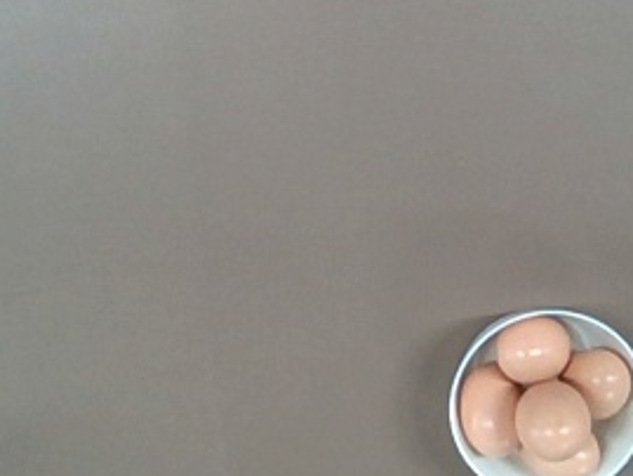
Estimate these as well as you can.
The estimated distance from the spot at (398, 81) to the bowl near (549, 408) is 21 centimetres.
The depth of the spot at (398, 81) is 55 centimetres.
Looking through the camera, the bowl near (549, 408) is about 51 centimetres away.
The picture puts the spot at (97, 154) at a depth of 57 centimetres.
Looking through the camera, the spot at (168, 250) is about 58 centimetres away.
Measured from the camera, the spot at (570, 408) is 51 centimetres away.
